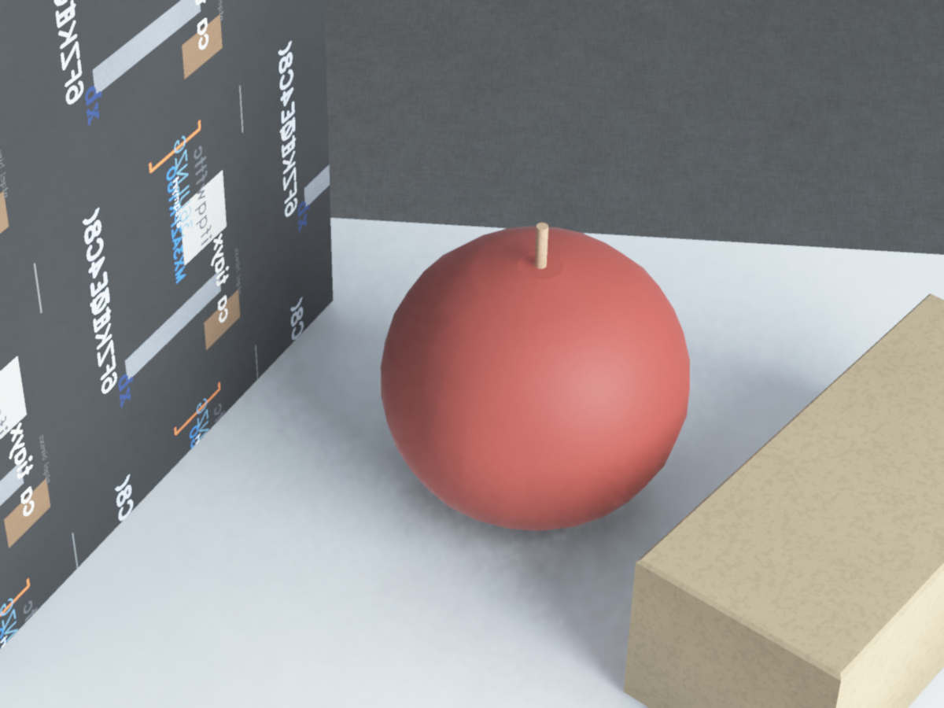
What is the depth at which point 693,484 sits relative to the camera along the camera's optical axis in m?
0.496

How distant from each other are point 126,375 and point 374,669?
8.2 cm

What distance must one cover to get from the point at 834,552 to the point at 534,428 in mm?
66

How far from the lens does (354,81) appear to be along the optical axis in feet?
11.195

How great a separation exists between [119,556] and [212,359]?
52 mm

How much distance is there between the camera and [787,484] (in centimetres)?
43.9

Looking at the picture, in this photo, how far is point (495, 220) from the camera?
313.3 centimetres

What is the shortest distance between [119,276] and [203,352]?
0.048m

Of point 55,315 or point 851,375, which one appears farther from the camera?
point 851,375

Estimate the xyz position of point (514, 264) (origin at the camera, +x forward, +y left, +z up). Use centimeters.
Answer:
(45.6, -0.9, 1.9)

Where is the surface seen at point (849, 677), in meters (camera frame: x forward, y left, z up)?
(0.403, -0.071, -0.060)

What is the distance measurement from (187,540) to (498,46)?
3.070m

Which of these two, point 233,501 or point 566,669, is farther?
point 233,501

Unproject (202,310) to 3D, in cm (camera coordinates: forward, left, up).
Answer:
(48.4, 6.1, 1.0)

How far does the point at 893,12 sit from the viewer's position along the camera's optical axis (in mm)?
3602

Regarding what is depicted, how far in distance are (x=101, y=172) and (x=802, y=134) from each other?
296.4 cm

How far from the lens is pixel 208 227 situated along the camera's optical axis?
0.474m

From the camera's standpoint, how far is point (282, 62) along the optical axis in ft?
1.578

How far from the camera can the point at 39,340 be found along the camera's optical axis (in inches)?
16.84

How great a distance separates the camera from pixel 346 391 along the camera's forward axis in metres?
0.519

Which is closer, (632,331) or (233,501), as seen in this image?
(632,331)
